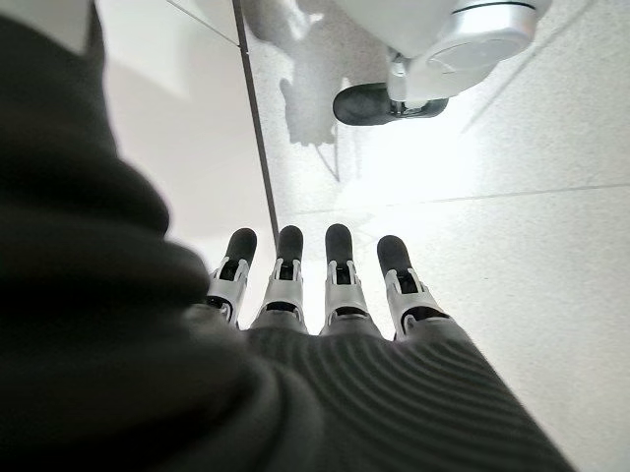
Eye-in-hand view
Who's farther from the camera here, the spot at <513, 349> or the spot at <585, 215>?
The spot at <513, 349>
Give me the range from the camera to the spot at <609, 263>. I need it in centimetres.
About 49.3 cm
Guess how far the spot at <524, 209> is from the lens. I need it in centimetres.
About 50.4 cm
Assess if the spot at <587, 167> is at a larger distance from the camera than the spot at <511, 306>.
No
